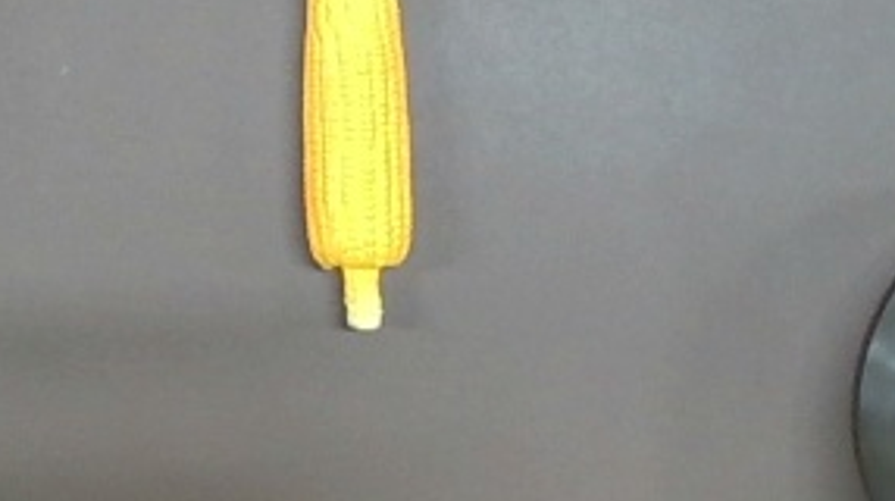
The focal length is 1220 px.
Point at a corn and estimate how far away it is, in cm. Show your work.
Location: (352, 114)
Edge pixels: (305, 104), (405, 104)
Apparent size = 405 − 305 = 100 px
True size ≈ 4.6 cm
Distance from the camera = focal length × true size / apparent size = 1220 × 4.6 / 100 = 56.1 cm
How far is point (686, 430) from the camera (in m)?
0.61
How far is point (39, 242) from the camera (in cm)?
60.3
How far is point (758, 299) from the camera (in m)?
0.60
